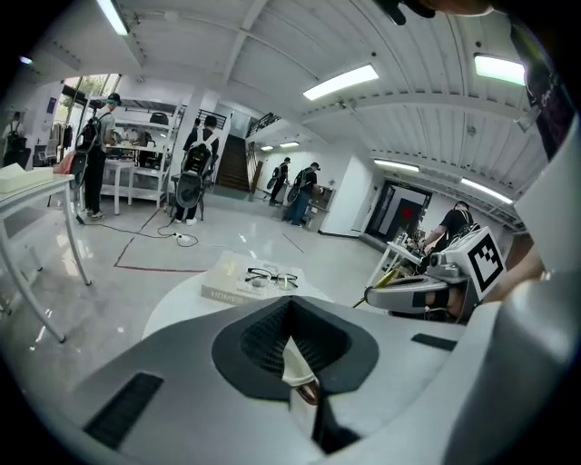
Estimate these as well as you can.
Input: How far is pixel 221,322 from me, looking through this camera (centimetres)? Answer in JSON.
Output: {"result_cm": 7.4}
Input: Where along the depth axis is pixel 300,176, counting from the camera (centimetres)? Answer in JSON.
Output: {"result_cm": 354.1}
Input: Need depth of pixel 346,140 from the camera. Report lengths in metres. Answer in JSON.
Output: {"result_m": 3.299}
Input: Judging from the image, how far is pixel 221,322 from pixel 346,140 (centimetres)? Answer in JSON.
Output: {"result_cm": 447.8}
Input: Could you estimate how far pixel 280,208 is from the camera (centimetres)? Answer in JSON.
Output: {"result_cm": 400.0}
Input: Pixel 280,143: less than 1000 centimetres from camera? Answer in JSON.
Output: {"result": true}
